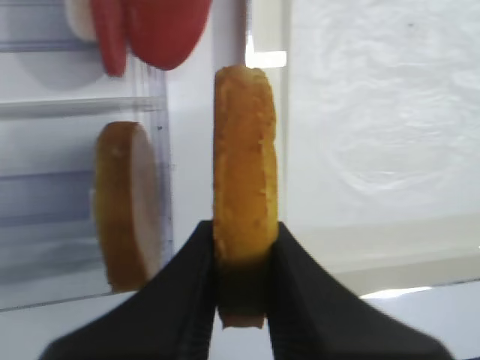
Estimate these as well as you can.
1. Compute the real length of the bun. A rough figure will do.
80 mm
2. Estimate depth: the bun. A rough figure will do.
99 mm
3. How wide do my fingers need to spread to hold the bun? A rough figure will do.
17 mm
